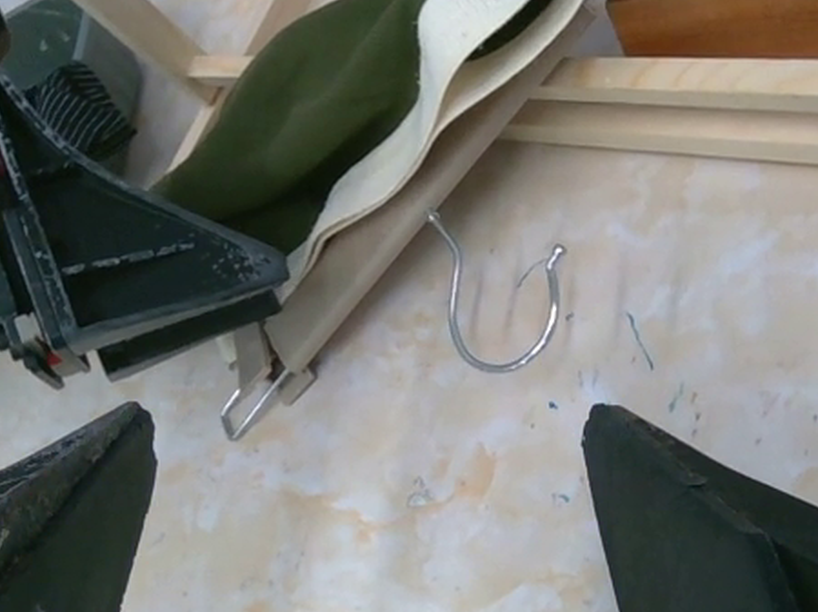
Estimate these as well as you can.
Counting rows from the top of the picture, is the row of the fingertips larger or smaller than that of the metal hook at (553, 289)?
The row number is larger for the fingertips.
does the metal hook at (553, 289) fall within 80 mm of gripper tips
No
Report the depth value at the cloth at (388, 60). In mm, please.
In this image, the depth of the cloth at (388, 60) is roughly 302 mm.
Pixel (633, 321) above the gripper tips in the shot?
Yes.
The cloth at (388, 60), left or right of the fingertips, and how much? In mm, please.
Measured sideways from the fingers, the position of the cloth at (388, 60) is 1 mm right.
